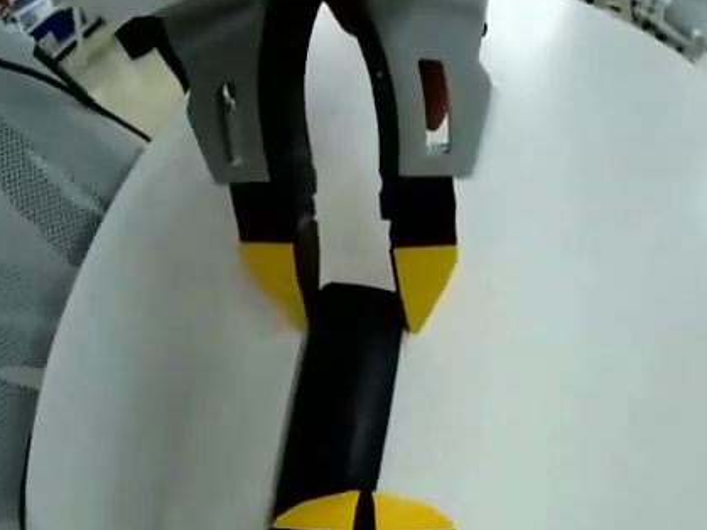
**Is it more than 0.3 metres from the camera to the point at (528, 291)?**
no

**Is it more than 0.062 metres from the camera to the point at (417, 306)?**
yes

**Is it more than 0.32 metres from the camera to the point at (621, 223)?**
no

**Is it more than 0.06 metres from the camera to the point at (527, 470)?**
yes

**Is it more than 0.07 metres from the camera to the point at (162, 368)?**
yes

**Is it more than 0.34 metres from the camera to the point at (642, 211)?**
no

